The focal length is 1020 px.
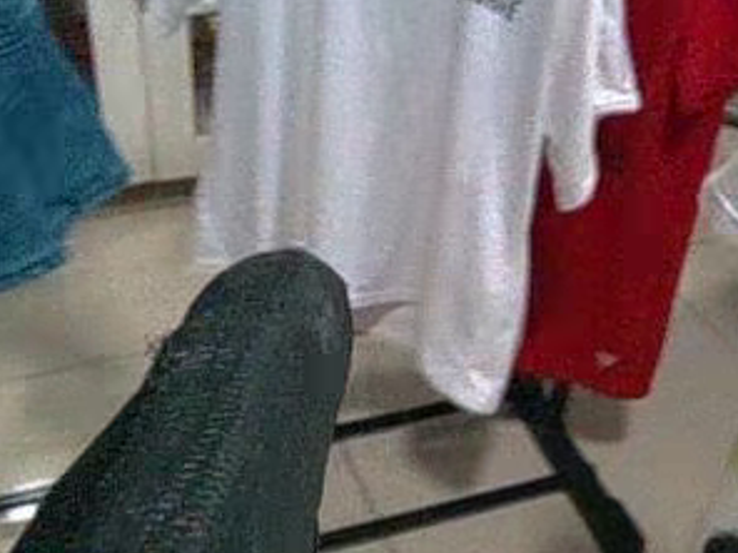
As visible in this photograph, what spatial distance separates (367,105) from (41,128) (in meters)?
0.282

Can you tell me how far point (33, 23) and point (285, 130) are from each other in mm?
286

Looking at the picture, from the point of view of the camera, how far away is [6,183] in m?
0.563

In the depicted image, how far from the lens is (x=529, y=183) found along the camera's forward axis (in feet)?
2.528

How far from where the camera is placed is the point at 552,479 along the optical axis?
111.3 centimetres

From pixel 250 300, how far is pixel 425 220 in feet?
2.408

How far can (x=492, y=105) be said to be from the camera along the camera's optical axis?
29.00 inches

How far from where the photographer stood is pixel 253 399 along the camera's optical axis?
0.244 ft

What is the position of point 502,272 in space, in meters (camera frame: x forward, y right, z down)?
(0.813, 0.110, -0.002)

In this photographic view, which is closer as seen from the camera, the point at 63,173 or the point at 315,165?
the point at 63,173

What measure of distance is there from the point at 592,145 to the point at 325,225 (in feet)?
0.747

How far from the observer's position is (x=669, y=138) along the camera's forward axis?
796 millimetres

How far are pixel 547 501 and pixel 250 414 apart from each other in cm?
107.6

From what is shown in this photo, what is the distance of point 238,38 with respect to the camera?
2.590 feet

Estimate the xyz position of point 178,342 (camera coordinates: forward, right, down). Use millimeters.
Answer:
(82, -15, 5)

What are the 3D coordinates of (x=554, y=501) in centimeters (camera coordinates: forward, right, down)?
(110.1, 20.6, 24.9)

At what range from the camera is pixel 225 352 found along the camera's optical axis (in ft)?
0.260

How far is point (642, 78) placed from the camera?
75.9 centimetres

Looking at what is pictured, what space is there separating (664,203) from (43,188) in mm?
506

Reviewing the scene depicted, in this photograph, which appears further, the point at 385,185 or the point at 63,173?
the point at 385,185
